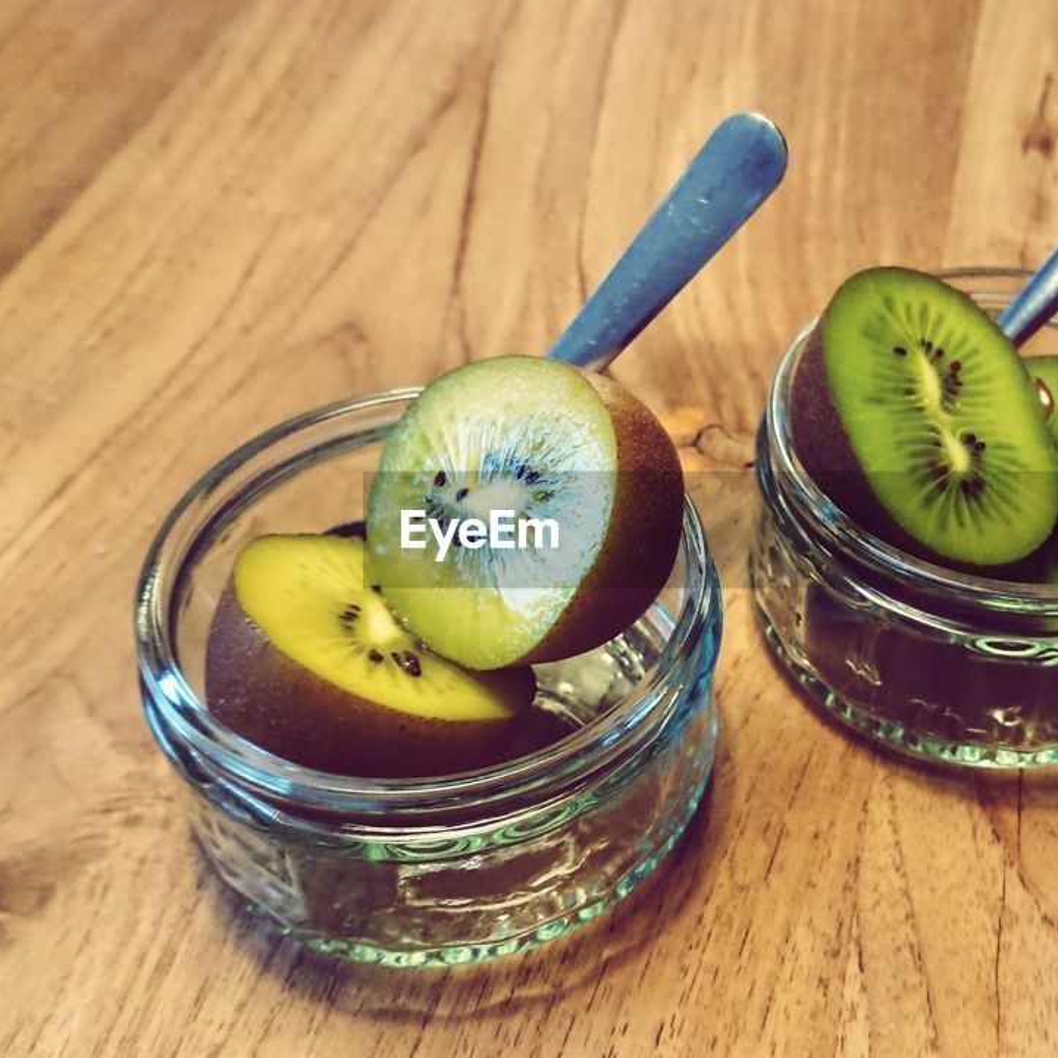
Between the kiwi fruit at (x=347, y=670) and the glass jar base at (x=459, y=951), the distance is 5.1 centimeters.
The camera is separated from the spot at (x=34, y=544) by 42.8 centimeters.
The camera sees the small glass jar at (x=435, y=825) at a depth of 35.1 centimeters.
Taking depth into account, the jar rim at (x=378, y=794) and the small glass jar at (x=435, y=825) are 1.0 centimeters apart.
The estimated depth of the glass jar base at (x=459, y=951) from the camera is 37.5 centimeters.
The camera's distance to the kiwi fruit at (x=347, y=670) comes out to 35.6 centimeters.
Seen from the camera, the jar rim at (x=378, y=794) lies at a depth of 34.6 centimeters.
